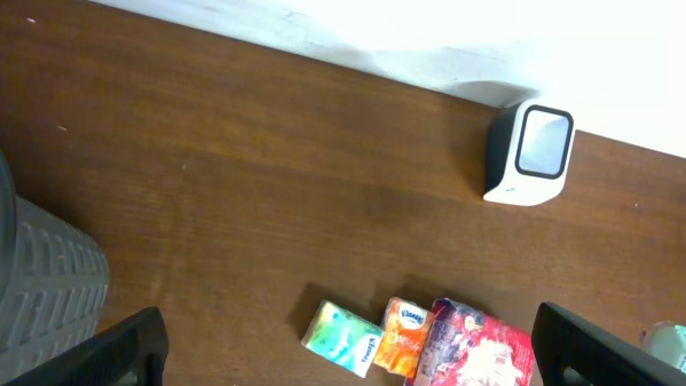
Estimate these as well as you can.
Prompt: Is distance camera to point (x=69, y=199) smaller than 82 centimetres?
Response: yes

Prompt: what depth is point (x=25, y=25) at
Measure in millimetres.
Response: Somewhere near 410 millimetres.

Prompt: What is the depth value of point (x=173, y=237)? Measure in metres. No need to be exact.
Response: The camera is 0.40 metres from point (x=173, y=237).

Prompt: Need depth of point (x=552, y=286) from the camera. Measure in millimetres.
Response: 503 millimetres or so.

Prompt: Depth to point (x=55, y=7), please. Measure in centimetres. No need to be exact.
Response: About 42 centimetres.

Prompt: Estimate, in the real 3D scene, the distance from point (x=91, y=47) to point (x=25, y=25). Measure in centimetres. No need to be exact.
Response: Looks like 6 centimetres.

